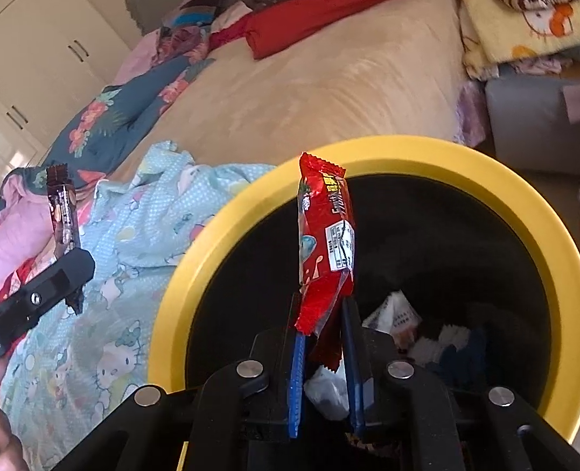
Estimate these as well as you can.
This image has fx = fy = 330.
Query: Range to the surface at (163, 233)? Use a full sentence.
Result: In camera coordinates, the surface at (163, 233) has a depth of 15.5 in.
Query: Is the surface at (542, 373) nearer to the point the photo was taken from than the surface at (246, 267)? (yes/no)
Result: yes
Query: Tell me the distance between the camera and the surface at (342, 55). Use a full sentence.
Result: The surface at (342, 55) is at a depth of 17.6 in.
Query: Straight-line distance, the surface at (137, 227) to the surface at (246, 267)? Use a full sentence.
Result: The real-world distance between the surface at (137, 227) and the surface at (246, 267) is approximately 10.9 in.
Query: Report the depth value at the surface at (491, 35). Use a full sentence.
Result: The surface at (491, 35) appears at a camera distance of 17.0 in.
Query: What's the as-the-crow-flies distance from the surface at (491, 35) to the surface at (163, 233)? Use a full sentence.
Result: The vector from the surface at (491, 35) to the surface at (163, 233) has a length of 24.7 in.
